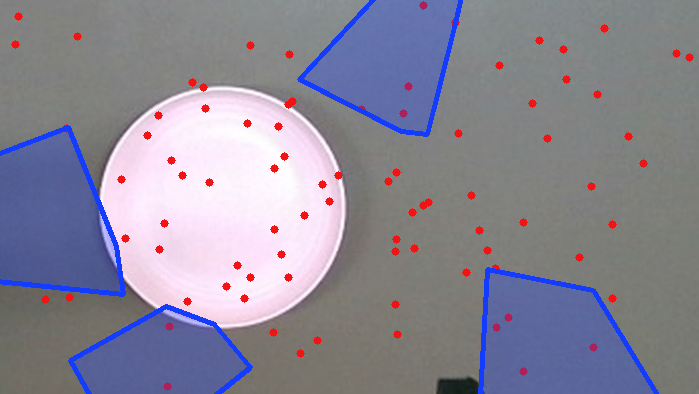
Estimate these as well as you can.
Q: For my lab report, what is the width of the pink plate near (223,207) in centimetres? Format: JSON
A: {"value_cm": 20.0}
